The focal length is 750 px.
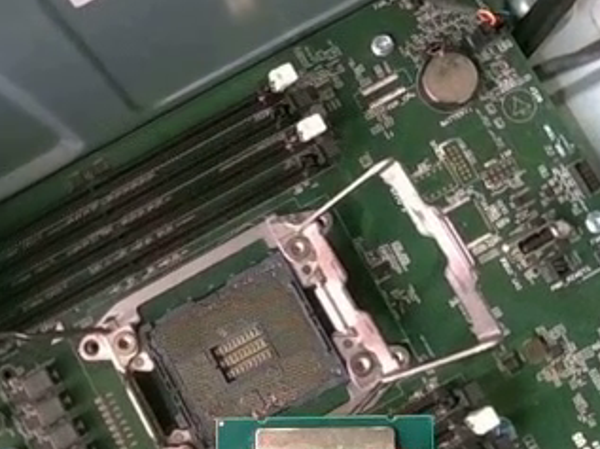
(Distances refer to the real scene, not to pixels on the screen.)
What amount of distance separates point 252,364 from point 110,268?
62mm

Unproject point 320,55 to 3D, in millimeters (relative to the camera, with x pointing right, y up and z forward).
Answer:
(8, 63, 279)

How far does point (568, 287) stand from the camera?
0.893 ft

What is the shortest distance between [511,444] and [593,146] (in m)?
0.116

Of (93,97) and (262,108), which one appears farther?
(262,108)

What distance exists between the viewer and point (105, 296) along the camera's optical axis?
0.270 meters

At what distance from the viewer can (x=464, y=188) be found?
0.275 metres

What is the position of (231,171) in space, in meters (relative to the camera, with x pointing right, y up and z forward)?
(-0.025, 0.019, 0.272)

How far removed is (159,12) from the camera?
0.661ft

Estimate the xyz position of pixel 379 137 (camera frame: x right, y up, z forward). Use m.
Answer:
(0.029, 0.032, 0.277)

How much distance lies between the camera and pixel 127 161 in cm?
27.5

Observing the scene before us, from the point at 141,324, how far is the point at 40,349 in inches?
1.49

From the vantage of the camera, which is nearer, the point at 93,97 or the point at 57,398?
the point at 93,97

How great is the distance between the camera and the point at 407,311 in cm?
27.1

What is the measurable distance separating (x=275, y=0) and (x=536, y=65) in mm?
115

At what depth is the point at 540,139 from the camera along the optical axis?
0.277 metres

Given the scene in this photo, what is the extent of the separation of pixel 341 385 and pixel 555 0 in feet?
0.547

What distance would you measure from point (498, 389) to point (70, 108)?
0.572 ft

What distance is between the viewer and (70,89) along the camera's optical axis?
0.219 m

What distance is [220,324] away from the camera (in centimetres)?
26.7
